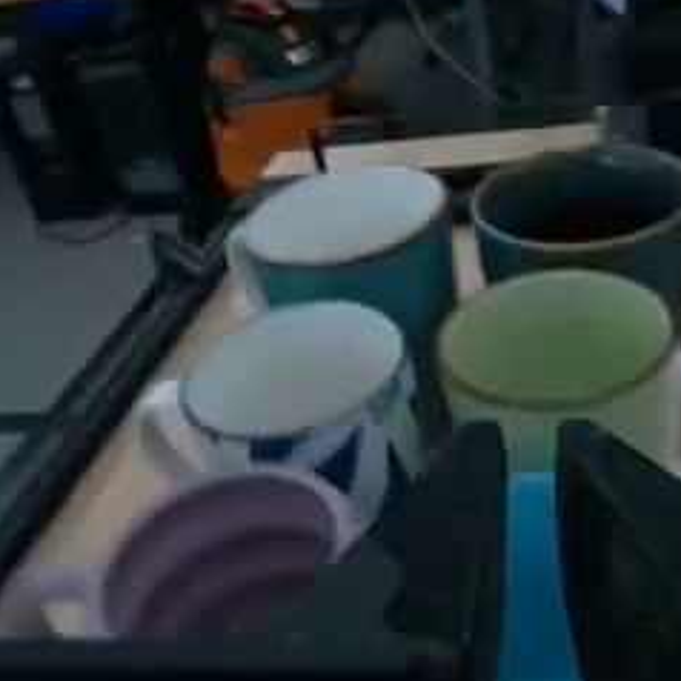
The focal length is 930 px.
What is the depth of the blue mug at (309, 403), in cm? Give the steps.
Actual size ≈ 8.6 cm
Endpoints: (189, 374), (417, 430)
Size in pixels = √((417 − 189)² + (430 − 374)²) = 235 px
Distance from the camera = focal length × actual size ÷ size in pixels = 930 × 8.6 ÷ 235 = 34.0 cm
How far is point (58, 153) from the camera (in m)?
3.089
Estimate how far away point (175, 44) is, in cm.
290.2
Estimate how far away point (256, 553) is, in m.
0.306
